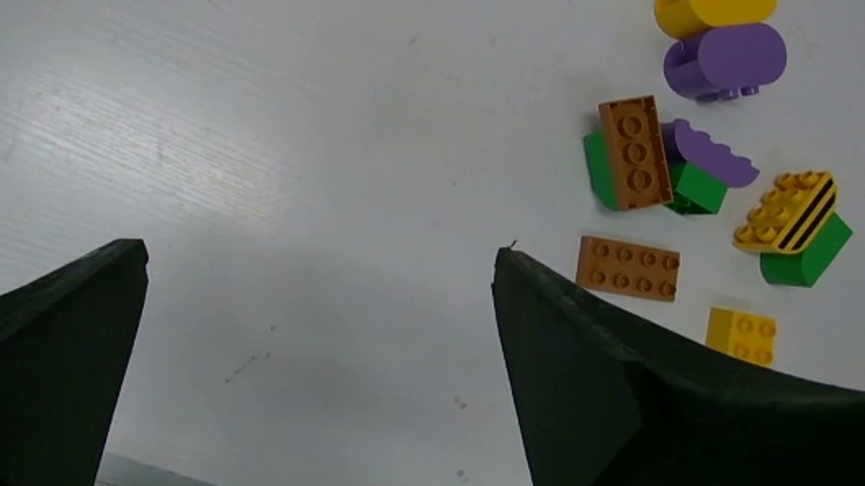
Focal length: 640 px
- How far must I translate sideways so my jaws align with the green brick near (802, 270)? [meters] Count right as positive.
= 0.284
- whats the distance to the orange-brown lego near (615, 267) from the gripper fingers
[meters]
= 0.295
- if the hand moves 0.09 meters straight ahead, does it still fall short of the green brick near (802, 270)
Yes or no?
= yes
